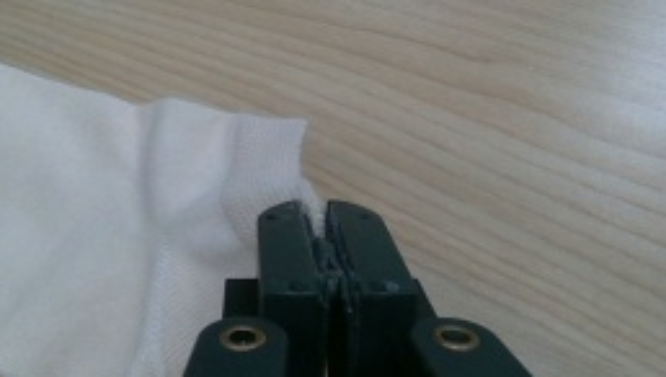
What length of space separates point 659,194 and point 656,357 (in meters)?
0.05

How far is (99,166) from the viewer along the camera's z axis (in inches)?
5.91

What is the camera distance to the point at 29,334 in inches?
4.54

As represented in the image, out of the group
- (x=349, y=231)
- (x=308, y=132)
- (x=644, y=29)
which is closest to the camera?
(x=349, y=231)

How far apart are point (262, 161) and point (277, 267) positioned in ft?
0.17

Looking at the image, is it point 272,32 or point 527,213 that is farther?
point 272,32

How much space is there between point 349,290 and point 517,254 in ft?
0.27

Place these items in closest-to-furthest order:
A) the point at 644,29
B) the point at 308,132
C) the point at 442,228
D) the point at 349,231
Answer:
the point at 349,231 < the point at 442,228 < the point at 308,132 < the point at 644,29

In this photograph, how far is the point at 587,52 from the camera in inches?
7.78

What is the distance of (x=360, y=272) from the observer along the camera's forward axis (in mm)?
81

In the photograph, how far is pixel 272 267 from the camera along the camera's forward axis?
8.3 centimetres

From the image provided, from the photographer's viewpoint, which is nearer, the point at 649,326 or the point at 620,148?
the point at 649,326

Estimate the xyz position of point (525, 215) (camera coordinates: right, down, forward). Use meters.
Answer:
(0.051, 0.008, 0.158)

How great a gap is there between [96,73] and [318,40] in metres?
0.08

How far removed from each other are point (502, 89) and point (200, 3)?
11.7 cm

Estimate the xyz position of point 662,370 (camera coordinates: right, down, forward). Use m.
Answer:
(0.074, 0.041, 0.133)

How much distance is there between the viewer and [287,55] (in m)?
0.20

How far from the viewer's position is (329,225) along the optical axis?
10.1cm

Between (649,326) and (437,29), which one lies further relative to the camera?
(437,29)

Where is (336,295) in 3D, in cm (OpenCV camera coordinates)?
(0.0, 1.6, 8.4)

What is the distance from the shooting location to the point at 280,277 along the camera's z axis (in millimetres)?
80

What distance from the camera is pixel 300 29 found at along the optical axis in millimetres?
208

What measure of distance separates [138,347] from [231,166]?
0.05 meters
